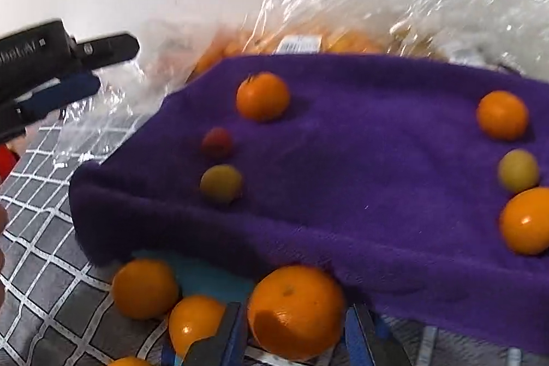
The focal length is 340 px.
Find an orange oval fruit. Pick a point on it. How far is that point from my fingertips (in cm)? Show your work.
Where the fingertips would meet: pixel (297, 319), depth: about 12.9 cm
Orange oval fruit: pixel (295, 307), depth: about 11.7 cm
Ahead = object depth - fingertip depth = 11.7 - 12.9 = -1.2 cm
Right of the fingertips: about -0.1 cm
Down from the fingertips: about -0.8 cm
Straight-line distance = sqrt(ahead^2 + right^2 + down^2) = sqrt((-1.2)^2 + (-0.1)^2 + (-0.8)^2) = 1.4 cm
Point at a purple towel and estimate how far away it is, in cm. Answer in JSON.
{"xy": [374, 182], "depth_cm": 19.9}
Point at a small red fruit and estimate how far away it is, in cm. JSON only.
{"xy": [216, 145], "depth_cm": 23.1}
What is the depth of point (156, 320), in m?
0.163
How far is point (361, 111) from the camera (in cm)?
25.7
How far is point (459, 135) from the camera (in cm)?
21.7
